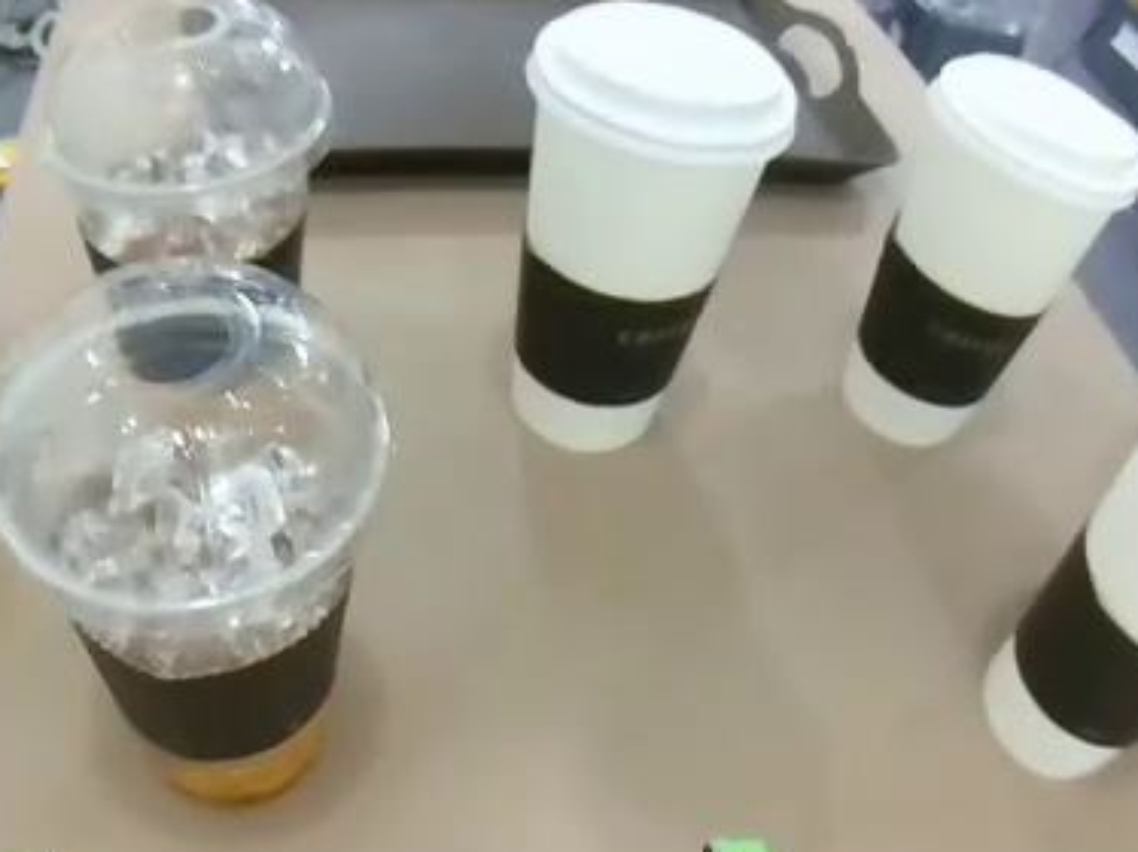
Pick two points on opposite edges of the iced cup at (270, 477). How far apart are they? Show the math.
Actual span ~ 8.0 cm
Edges: (71, 616), (378, 403)
Span in the image = sqrt((378 - 71)**2 + (616 - 403)**2) = 374 px
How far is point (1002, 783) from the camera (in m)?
0.38
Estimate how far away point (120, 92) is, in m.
0.29
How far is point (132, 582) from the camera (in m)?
0.21
